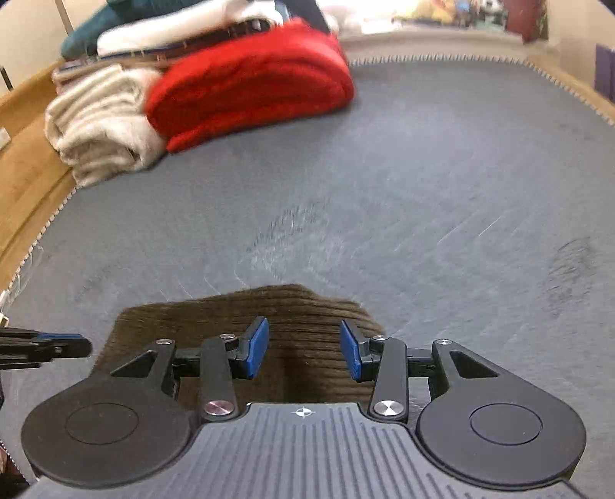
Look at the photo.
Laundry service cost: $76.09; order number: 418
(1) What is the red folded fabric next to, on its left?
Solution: Cream folded fabric
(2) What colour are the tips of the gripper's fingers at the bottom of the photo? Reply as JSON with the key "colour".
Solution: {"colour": "blue"}
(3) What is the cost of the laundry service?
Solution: The laundry service costs $76.09.
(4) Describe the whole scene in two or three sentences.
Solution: A robot gripper is held over a wide grey surface, with a dark brown piece of cloth lying in front of it. Folded fabrics in several colours are piled towards the back left, and part of another dark device shows at the left edge. More items are partly visible along the top of the photo.
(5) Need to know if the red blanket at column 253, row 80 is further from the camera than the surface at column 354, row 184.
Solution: Yes
